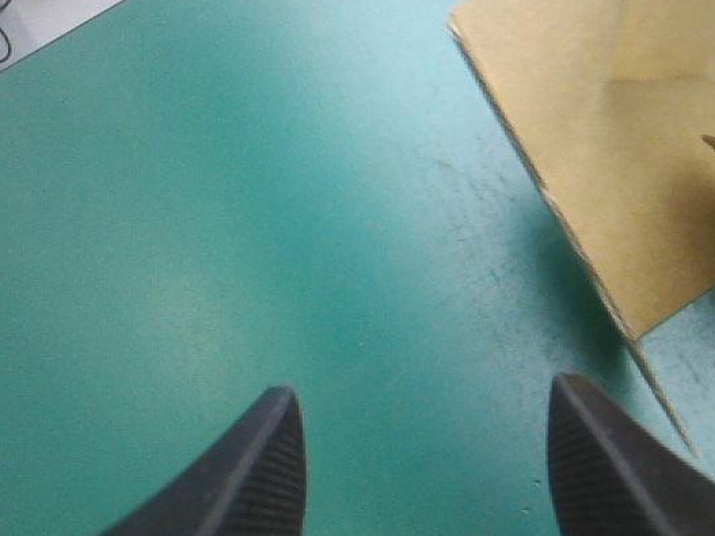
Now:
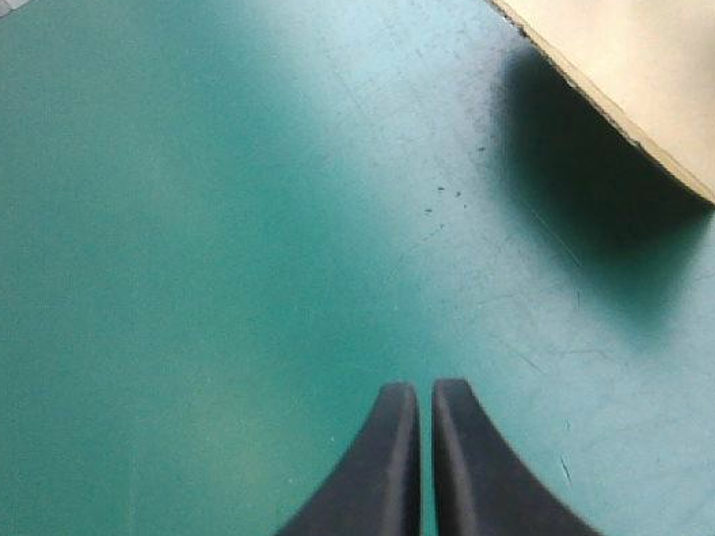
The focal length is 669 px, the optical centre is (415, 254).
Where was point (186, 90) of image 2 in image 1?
[221, 270]
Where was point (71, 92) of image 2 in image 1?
[78, 244]
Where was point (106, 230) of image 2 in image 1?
[161, 461]
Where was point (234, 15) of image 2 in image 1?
[261, 163]
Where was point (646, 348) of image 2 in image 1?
out of view
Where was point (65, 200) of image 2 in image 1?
[104, 408]
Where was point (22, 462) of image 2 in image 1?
out of view
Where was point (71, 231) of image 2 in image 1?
[119, 454]
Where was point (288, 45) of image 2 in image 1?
[335, 226]
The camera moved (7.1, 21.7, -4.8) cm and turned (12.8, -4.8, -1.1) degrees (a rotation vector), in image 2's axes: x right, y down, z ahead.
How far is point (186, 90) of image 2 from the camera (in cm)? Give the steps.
Same point in image 1: (221, 270)
Lens distortion: small
With the camera's turn undone = (221, 270) rotated by (-12.8, 4.8, 1.1) degrees = (274, 418)
Parallax in y = 418 - 90 = 328 px
Pixels from centre = 418 - 254 = 164 px
Depth = (focal length · move down - pixels from centre · move ahead) / parallax = (669 · 21.7 - 164 · (-4.8)) / 328 = (14517.3 - (-787.2)) / 328 = 15304.5 / 328 = 46.7 cm
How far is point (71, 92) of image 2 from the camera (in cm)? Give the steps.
Same point in image 1: (78, 244)
Lens distortion: small
With the camera's turn undone = (78, 244) rotated by (-12.8, 4.8, 1.1) degrees = (139, 387)
Parallax in y = 387 - 92 = 295 px
Pixels from centre = 387 - 254 = 133 px
Depth = (focal length · move down - pixels from centre · move ahead) / parallax = (669 · 21.7 - 133 · (-4.8)) / 295 = (14517.3 - (-638.4)) / 295 = 15155.7 / 295 = 51.4 cm
